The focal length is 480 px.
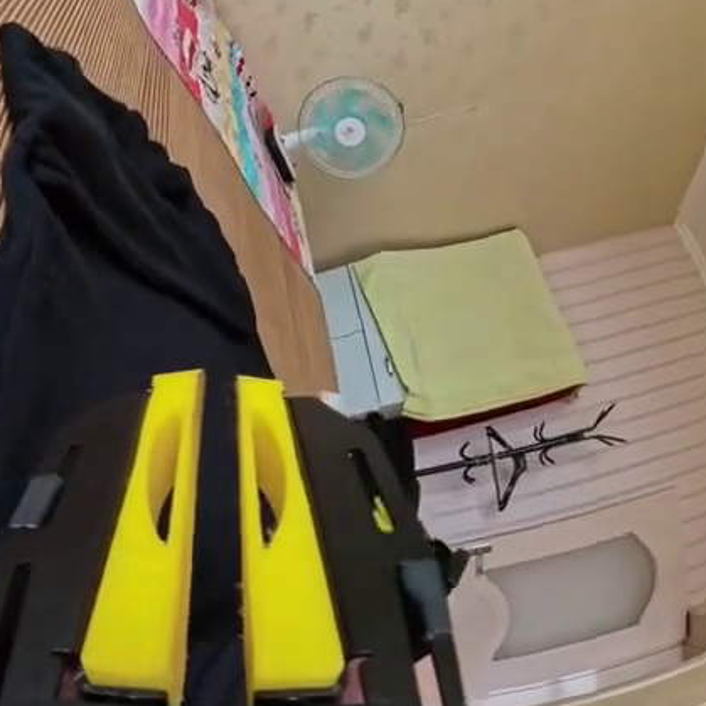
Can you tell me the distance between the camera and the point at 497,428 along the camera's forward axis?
7.451 ft

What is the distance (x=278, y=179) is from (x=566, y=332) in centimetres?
155.8

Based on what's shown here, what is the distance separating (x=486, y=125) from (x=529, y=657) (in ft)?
7.46

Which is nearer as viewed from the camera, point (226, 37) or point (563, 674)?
point (226, 37)

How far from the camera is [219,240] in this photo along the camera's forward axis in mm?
641

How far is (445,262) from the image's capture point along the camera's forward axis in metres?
2.37

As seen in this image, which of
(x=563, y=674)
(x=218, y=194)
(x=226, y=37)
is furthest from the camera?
(x=563, y=674)

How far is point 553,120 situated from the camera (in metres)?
1.88

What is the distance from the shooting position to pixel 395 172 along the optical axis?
2.01 meters

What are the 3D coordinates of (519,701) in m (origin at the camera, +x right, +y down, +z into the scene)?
(0.865, 1.536, 1.813)

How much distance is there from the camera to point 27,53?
0.29 meters

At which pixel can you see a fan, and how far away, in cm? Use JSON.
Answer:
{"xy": [349, 125], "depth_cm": 145.6}

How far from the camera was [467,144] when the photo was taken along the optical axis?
76.00 inches

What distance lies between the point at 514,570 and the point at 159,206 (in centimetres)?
214.1

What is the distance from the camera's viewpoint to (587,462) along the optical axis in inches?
85.54

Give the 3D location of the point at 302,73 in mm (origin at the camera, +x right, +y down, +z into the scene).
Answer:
(-128, -974, 1521)

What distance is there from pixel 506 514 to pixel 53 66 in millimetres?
2273

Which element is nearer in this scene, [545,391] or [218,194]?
[218,194]

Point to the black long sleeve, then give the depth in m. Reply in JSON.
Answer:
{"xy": [85, 255], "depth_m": 0.319}
